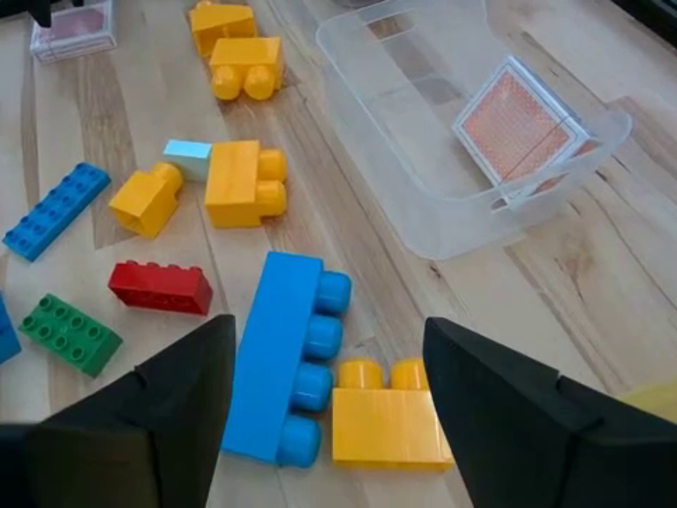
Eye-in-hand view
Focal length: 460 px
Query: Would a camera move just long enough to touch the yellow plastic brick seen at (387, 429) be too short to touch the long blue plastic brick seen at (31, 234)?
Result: Yes
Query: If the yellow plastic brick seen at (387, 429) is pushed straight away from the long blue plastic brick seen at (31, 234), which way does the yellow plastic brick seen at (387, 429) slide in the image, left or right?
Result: Right
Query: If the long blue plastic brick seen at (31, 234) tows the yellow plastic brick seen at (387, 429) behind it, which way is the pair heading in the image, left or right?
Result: Left
